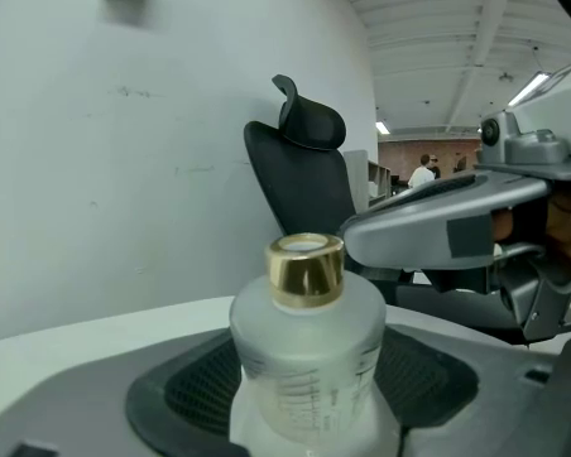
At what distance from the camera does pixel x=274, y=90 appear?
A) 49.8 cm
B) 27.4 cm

A

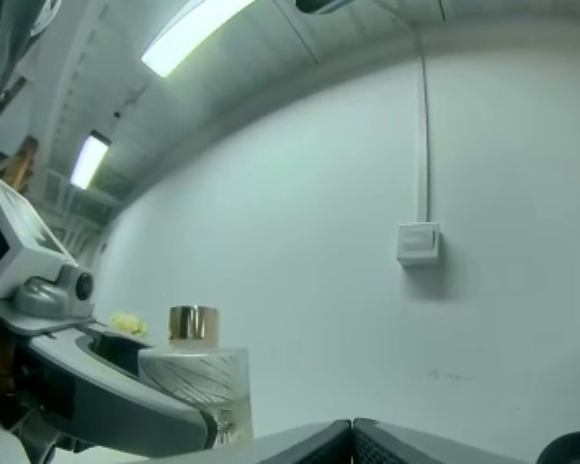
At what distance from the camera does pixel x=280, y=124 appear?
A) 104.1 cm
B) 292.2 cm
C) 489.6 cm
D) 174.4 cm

A

